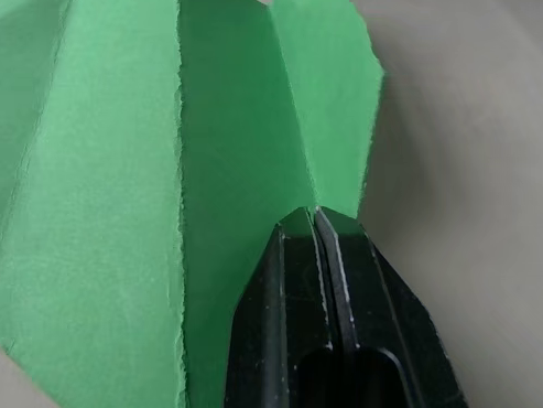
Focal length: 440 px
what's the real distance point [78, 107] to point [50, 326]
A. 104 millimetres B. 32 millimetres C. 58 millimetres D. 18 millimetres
C

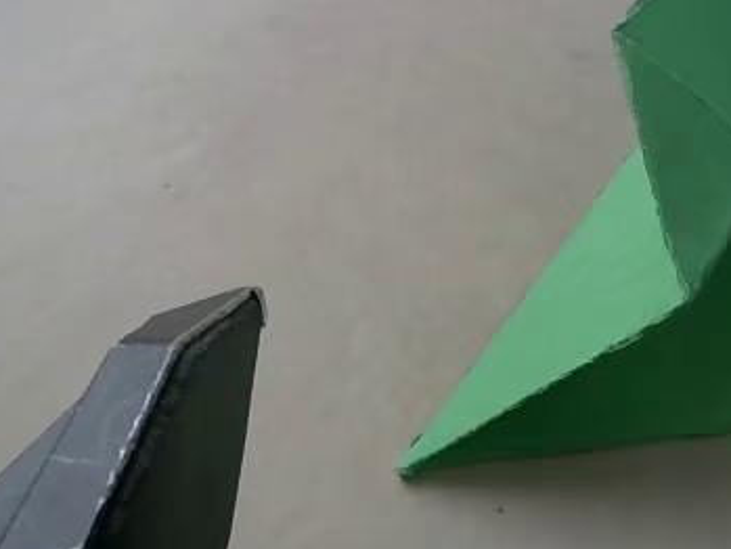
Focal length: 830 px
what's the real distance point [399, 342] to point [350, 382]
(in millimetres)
12 millimetres.

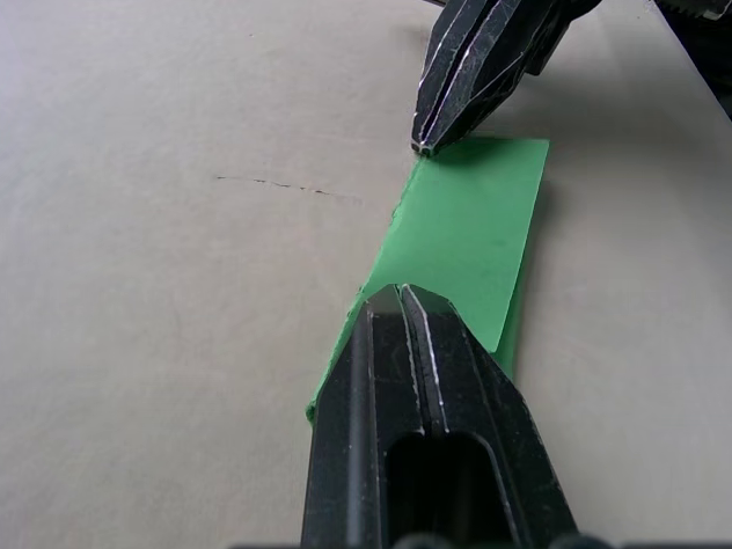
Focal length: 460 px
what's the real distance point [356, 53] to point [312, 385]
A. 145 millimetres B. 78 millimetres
A

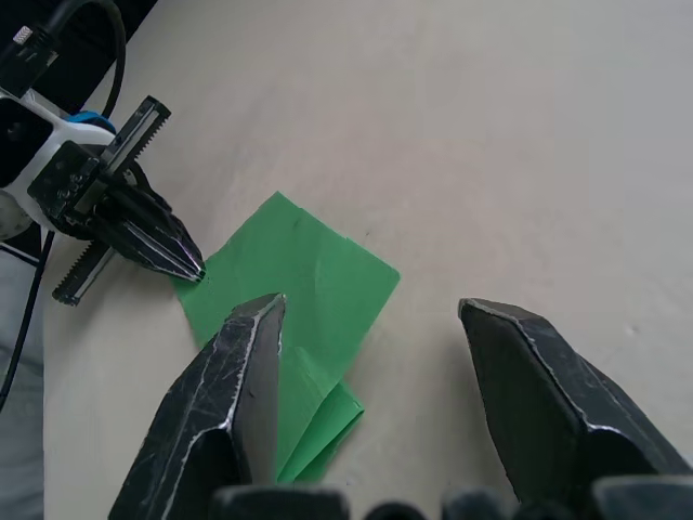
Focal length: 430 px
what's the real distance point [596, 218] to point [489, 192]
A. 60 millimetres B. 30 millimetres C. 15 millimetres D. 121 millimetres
B

